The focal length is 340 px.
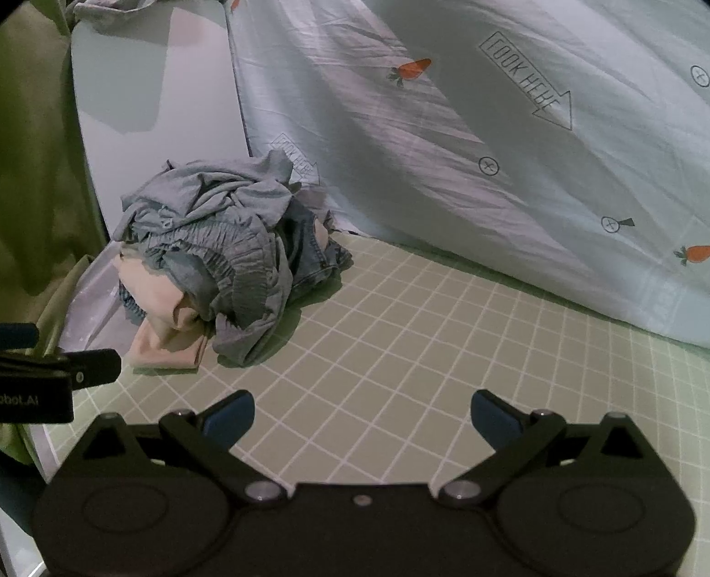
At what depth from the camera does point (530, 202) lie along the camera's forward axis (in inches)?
15.09

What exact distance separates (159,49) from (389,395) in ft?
2.64

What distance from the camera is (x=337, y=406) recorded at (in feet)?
0.99

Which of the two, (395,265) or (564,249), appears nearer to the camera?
(564,249)

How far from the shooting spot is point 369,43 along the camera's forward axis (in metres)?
0.41

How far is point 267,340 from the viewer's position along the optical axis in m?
0.38

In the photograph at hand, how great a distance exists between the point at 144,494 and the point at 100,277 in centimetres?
59.5

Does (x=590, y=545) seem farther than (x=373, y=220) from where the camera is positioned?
No

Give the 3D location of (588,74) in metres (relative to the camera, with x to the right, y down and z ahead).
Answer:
(0.266, -0.253, 0.261)

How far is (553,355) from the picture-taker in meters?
0.34

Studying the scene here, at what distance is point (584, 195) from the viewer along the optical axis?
0.33m

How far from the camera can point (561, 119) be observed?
29.8cm

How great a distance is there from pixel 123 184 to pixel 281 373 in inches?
21.28

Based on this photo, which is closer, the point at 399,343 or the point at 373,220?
the point at 399,343

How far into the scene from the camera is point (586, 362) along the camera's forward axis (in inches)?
12.58

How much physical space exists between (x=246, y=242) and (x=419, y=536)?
39.2 centimetres

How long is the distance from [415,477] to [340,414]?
9.1 cm

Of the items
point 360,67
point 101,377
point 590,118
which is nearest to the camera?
point 101,377

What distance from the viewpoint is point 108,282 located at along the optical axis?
47.0cm

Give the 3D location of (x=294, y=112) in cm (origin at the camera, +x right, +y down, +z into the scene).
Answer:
(-11.2, -32.4, 55.5)

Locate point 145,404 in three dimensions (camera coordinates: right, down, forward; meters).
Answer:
(-0.231, 0.123, 0.302)

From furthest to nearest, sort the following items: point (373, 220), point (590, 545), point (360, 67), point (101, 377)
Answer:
point (373, 220), point (360, 67), point (101, 377), point (590, 545)

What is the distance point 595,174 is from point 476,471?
40.0cm
